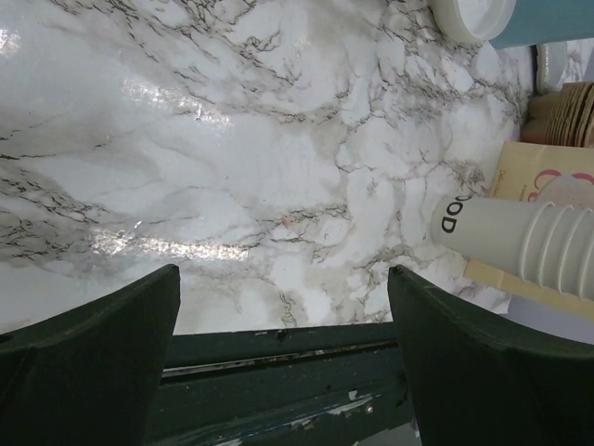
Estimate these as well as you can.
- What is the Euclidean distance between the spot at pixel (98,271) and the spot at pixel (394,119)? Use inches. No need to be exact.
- I get 11 in.
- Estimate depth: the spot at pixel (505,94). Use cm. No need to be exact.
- It's 49 cm away.
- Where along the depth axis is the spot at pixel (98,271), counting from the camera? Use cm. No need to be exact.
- About 21 cm.
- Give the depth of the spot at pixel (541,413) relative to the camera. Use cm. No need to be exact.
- Somewhere near 6 cm.
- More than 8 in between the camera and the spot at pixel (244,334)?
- yes
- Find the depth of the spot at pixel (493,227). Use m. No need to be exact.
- It's roughly 0.38 m from the lens.
